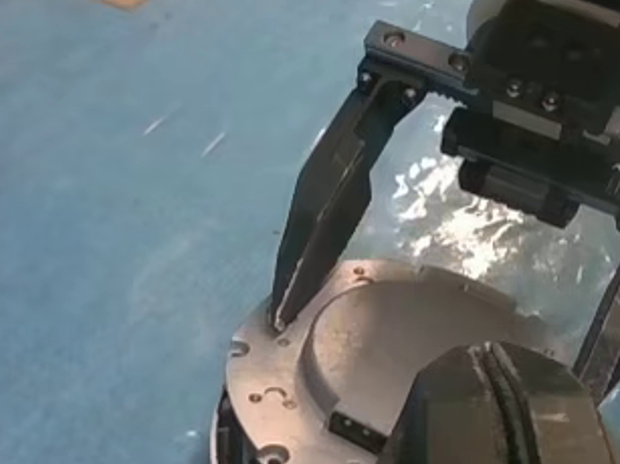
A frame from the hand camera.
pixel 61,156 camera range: 31 centimetres.
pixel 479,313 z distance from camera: 20 centimetres.
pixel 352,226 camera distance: 21 centimetres.
